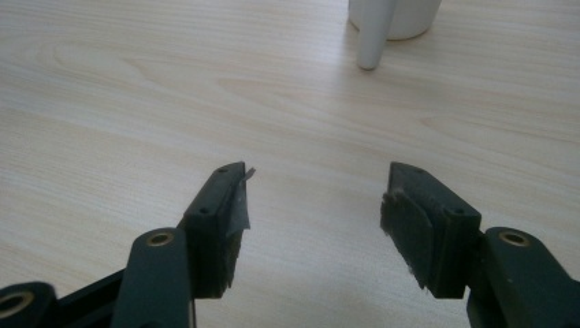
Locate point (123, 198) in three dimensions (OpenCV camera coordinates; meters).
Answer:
(-0.098, 0.021, 0.175)

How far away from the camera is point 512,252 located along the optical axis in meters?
0.061

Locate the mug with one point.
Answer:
(393, 18)

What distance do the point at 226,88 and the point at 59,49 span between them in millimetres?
160

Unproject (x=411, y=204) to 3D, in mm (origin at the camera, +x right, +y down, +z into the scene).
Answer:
(34, 11, 84)

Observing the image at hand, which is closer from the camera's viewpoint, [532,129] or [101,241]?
[101,241]

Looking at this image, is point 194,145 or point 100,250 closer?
point 100,250

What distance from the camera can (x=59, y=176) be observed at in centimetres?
18.5

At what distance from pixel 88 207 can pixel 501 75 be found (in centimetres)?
29.0

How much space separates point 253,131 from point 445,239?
0.146m

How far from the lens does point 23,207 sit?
0.574 ft

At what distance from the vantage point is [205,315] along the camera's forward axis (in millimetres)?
141

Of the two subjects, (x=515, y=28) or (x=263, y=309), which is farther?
(x=515, y=28)

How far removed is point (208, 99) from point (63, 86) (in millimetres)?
118

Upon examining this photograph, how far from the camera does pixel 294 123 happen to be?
0.200m

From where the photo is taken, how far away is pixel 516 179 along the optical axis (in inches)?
6.70

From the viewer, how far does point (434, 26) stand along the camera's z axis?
0.248 m

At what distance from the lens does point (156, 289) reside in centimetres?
5.3
